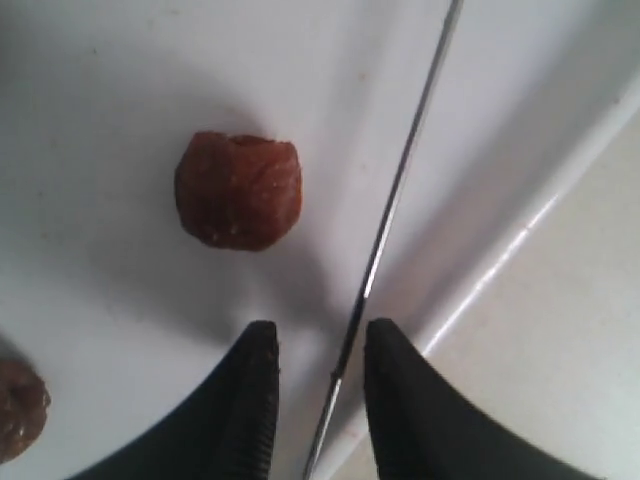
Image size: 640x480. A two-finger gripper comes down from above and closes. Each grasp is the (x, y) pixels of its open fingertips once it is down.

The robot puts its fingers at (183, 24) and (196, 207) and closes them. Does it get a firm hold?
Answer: No

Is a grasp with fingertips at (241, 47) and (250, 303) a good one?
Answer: Yes

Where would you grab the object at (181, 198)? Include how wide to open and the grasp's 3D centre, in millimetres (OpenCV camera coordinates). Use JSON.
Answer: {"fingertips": [[133, 184], [348, 183]], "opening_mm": 49, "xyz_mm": [-17, -8, 113]}

